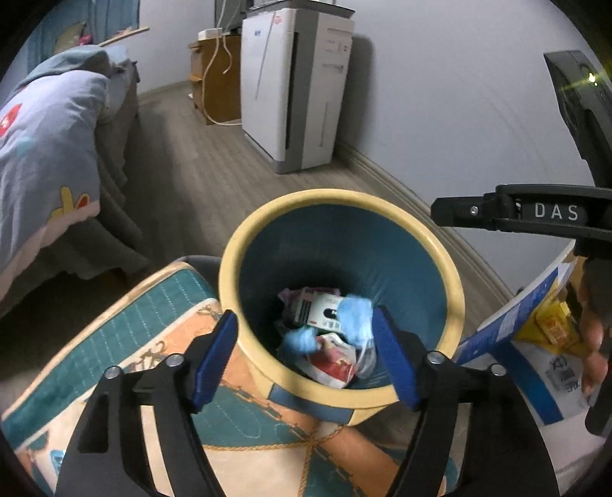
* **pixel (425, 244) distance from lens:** 26.9 centimeters.
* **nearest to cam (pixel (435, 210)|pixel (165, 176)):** Pixel (435, 210).
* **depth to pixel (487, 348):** 28.1 centimeters.
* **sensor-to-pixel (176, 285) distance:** 22.1 centimeters.
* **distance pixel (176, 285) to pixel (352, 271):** 27.6 centimeters.
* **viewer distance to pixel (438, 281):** 24.9 centimeters.
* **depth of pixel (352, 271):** 39.4 centimeters.
